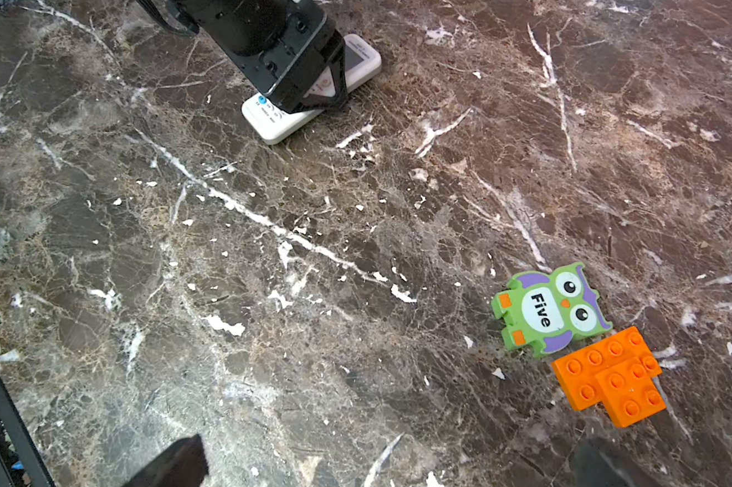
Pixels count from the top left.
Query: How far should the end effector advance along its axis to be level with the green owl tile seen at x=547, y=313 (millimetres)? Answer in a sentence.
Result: The fingertips would draw level with the green owl tile seen at x=547, y=313 after a forward move of 147 millimetres.
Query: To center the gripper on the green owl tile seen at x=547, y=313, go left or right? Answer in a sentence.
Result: The side of the gripper that the green owl tile seen at x=547, y=313 is on is the right.
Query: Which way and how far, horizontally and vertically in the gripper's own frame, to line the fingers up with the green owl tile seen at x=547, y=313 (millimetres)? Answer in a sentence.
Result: To line the gripper up with the green owl tile seen at x=547, y=313 in its own frame, it should move 113 millimetres to the right and 67 millimetres down.
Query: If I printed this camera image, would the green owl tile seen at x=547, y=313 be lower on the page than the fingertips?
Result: No.
